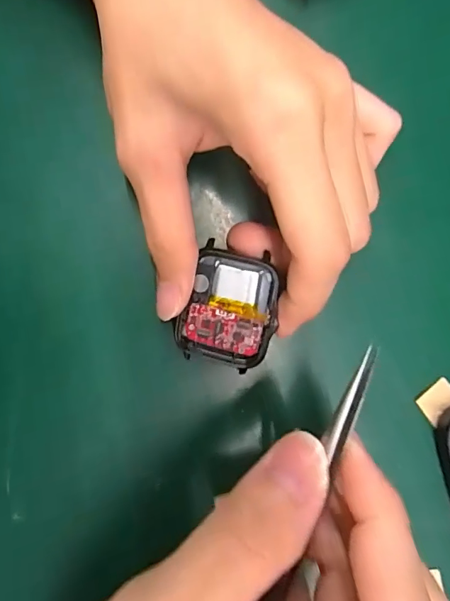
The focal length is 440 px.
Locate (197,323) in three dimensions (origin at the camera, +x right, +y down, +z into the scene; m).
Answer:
(-0.012, 0.006, 0.187)

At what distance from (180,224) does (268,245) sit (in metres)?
0.039

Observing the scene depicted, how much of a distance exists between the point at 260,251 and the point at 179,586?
10.5 centimetres

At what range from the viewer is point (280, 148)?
0.419 ft

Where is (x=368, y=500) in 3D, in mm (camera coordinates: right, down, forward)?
(38, 50, 141)

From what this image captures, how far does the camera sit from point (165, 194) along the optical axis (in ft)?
0.511

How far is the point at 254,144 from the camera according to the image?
128 millimetres

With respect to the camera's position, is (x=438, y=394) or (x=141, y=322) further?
(x=141, y=322)

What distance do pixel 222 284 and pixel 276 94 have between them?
8.3 cm

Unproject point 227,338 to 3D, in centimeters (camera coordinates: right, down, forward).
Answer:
(0.0, 1.1, 18.7)

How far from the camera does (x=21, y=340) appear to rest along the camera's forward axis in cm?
24.7

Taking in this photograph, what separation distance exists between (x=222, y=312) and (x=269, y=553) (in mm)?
78

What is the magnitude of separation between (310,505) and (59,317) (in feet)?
0.546

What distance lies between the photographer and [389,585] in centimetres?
13.0

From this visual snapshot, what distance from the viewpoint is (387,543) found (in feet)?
0.442

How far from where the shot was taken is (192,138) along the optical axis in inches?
5.81

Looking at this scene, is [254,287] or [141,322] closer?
[254,287]

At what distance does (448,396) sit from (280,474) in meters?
0.089

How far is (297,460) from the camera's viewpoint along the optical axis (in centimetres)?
14.8

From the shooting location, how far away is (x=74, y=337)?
0.833ft
